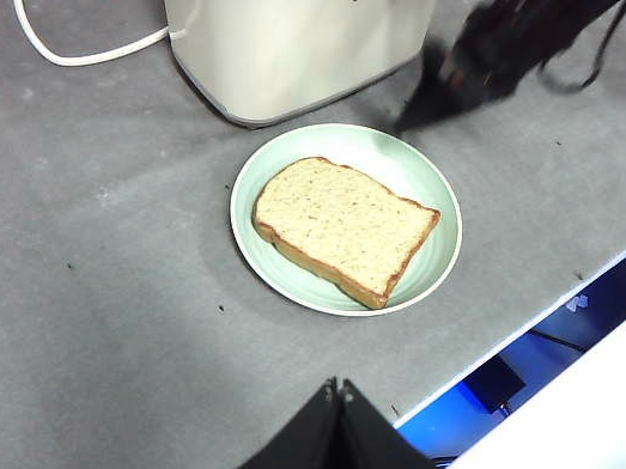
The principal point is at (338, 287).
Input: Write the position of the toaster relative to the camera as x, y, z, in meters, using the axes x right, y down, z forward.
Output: (-0.036, -0.197, 0.452)
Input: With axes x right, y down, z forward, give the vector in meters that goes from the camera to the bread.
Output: (0.005, -0.050, 0.461)
